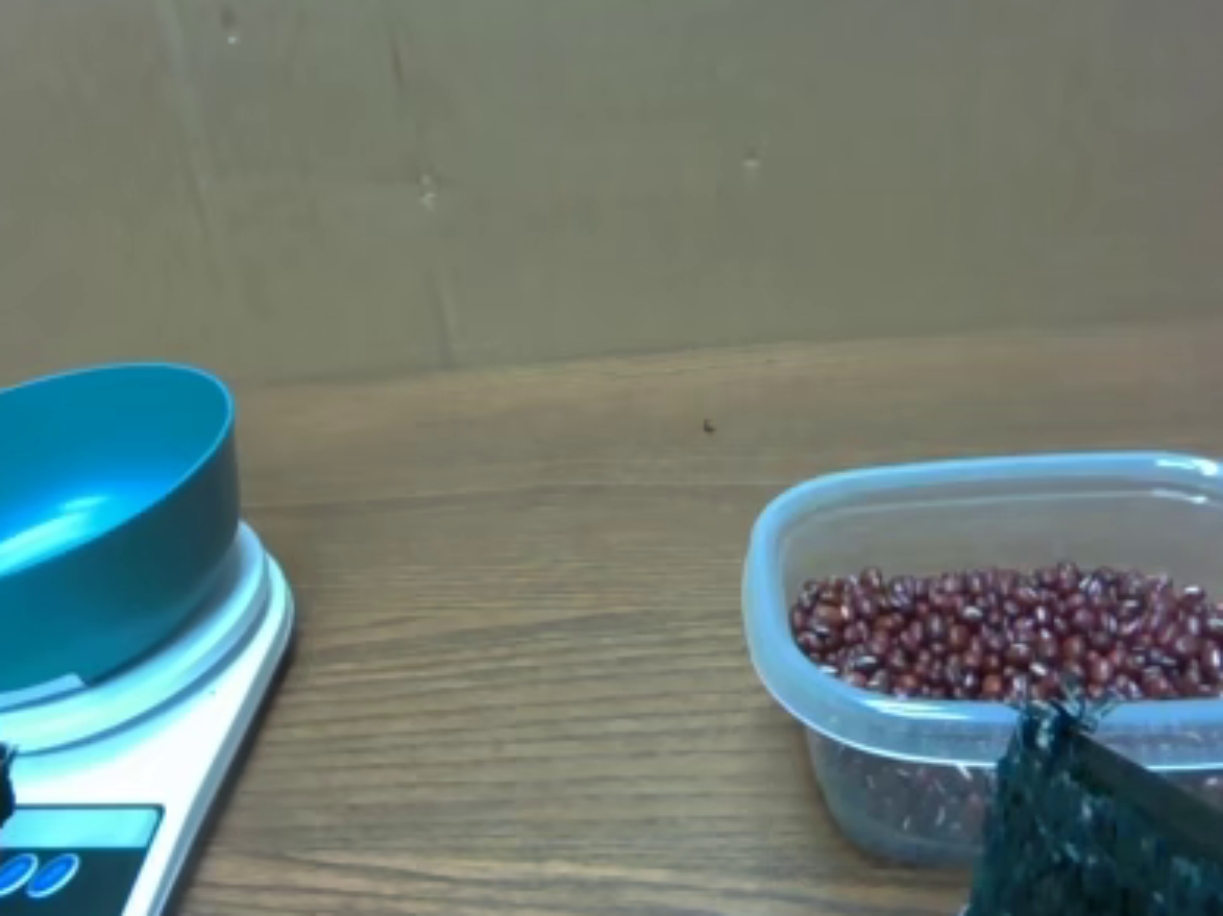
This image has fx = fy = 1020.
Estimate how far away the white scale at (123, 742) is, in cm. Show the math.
Physical span ≈ 8.0 cm
Opposite edges: (3, 694), (218, 794)
Apparent span = √((218 − 3)² + (794 − 694)²) = 237 px
Depth = focal length × physical span / apparent span = 1020 × 8.0 / 237 = 34.4 cm
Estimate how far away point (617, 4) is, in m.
0.549
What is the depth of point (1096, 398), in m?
0.497
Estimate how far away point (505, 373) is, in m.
0.637
